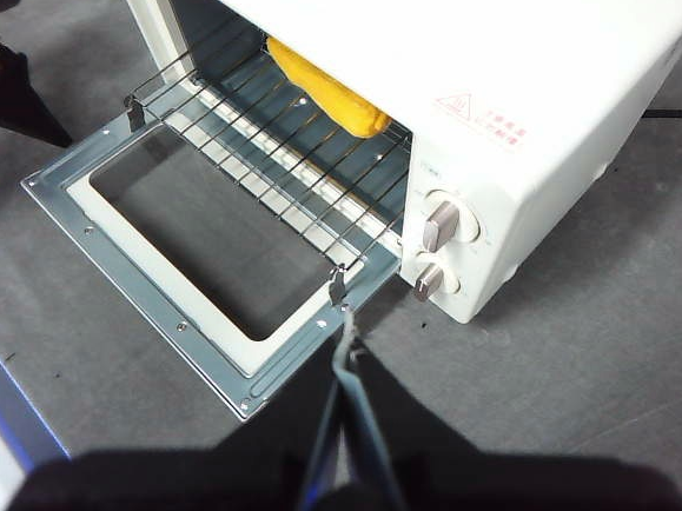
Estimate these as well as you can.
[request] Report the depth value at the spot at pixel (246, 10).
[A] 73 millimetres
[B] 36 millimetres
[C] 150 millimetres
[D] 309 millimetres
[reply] [D] 309 millimetres
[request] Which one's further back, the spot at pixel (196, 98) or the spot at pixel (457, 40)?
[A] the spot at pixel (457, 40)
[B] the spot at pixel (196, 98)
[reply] [B] the spot at pixel (196, 98)
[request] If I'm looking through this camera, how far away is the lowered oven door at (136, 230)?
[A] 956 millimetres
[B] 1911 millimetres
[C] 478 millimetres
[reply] [C] 478 millimetres
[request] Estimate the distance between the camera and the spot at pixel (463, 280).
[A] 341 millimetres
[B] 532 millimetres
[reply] [A] 341 millimetres
